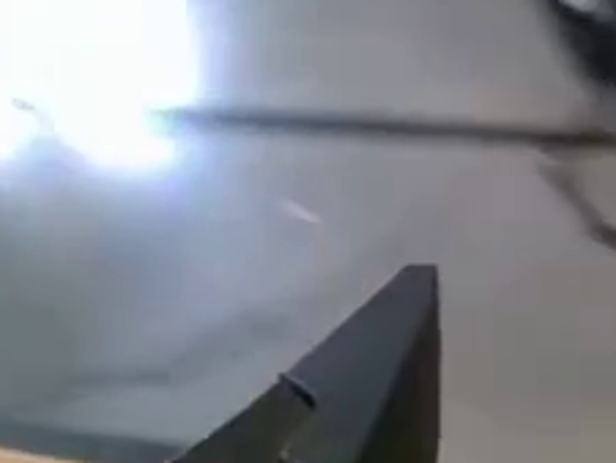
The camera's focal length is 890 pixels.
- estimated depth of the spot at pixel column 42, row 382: 1.67 meters.
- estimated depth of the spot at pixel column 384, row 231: 1.72 meters.
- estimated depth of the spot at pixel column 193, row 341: 1.64 meters.
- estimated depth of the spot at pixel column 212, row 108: 2.16 meters.
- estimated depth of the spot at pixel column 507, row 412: 1.36 meters.
